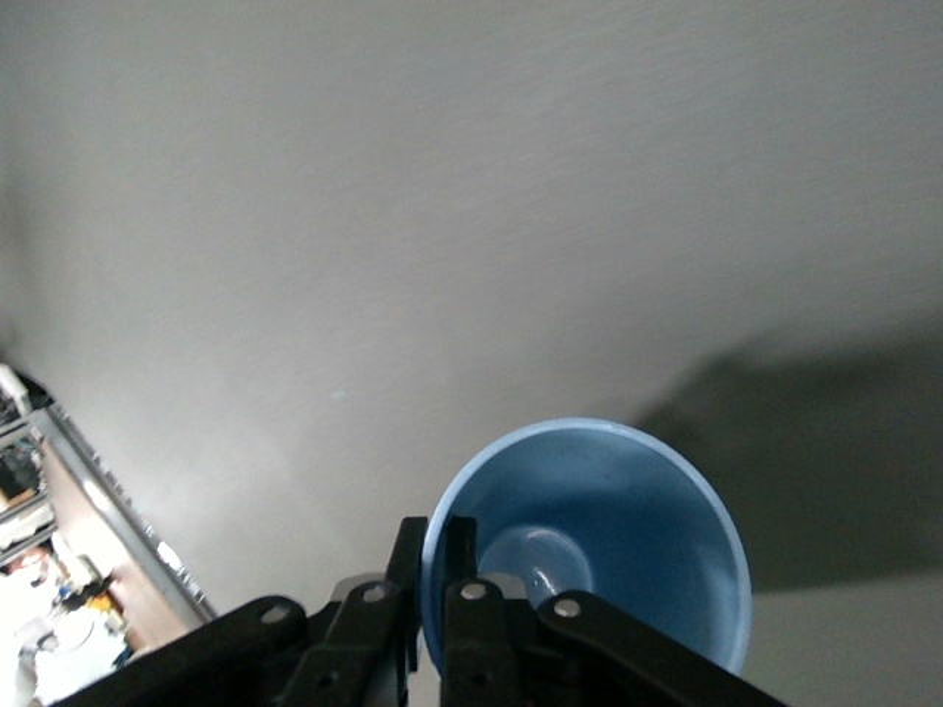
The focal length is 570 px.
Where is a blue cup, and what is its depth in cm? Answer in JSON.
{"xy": [581, 504], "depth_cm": 19.2}
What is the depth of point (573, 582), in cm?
20.3
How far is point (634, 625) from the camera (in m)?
0.106
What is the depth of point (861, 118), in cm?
12.5
